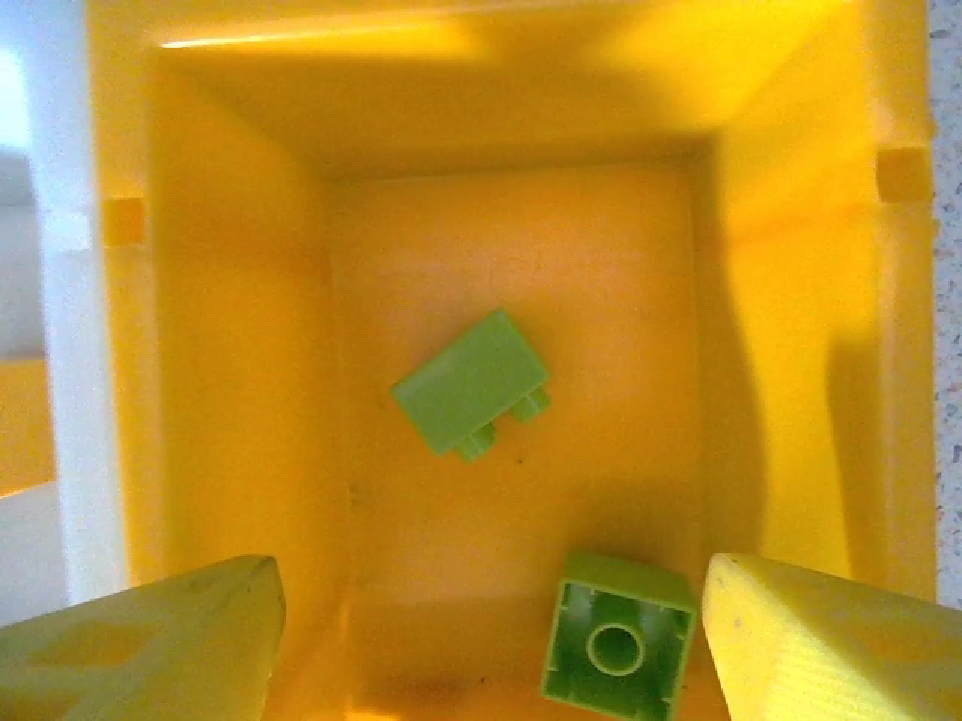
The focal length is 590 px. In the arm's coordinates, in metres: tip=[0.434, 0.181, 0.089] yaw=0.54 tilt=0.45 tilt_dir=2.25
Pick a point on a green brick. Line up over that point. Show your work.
Green brick: at (471, 382)
Going straight down, the gripper lands at: (507, 487)
Gap right in the image ≈ -0.008 m
Gap up in the image ≈ 0.030 m
Image right, in the arm's axes = (cos(yaw), sin(yaw)) = (cos(0.54), sin(0.54)) = (0.858, 0.514)
Image up, in the arm's axes = (-sin(yaw), cos(yaw)) = (-0.514, 0.858)
Move = gap right × image right + gap up × image up = -0.008 × (0.858, 0.514) + 0.030 × (-0.514, 0.858) = (-0.022, 0.022) m
Goal = tip + move = (0.434, 0.181) + (-0.022, 0.022) = (0.412, 0.203) m
Length of the move = √((-0.022)² + 0.022²) = 0.031 m
Lined up to begin with (within 0.02 m)? 0.031 ≥ 0.02, so no
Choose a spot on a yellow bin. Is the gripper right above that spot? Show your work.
Yellow bin: at (211, 376)
Going straight down, the gripper lands at: (507, 487)
Gap right in the image ≈ -0.050 m
Gap up in the image ≈ 0.033 m
Image right, in the arm's axes = (cos(yaw), sin(yaw)) = (cos(0.54), sin(0.54)) = (0.858, 0.514)
Image up, in the arm's axes = (-sin(yaw), cos(yaw)) = (-0.514, 0.858)
Move = gap right × image right + gap up × image up = -0.050 × (0.858, 0.514) + 0.033 × (-0.514, 0.858) = (-0.060, 0.003) m
Goal = tip + move = (0.434, 0.181) + (-0.060, 0.003) = (0.374, 0.184) m
Length of the move = √((-0.060)² + 0.003²) = 0.060 m
Lined up (within 0.02 m)? 0.060 ≥ 0.02, so no
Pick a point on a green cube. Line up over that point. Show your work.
Green cube: at (617, 649)
Going straight down, the gripper lands at: (507, 487)
Gap right in the image ≈ 0.027 m
Gap up in the image ≈ -0.036 m
Image right, in the arm's axes = (cos(yaw), sin(yaw)) = (cos(0.54), sin(0.54)) = (0.858, 0.514)
Image up, in the arm's axes = (-sin(yaw), cos(yaw)) = (-0.514, 0.858)
Move = gap right × image right + gap up × image up = 0.027 × (0.858, 0.514) + (-0.036) × (-0.514, 0.858) = (0.042, -0.017) m
Goal = tip + move = (0.434, 0.181) + (0.042, -0.017) = (0.476, 0.164) m
Length of the move = √(0.042² + (-0.017)²) = 0.045 m
Lined up to begin with (within 0.02 m)? 0.045 ≥ 0.02, so no
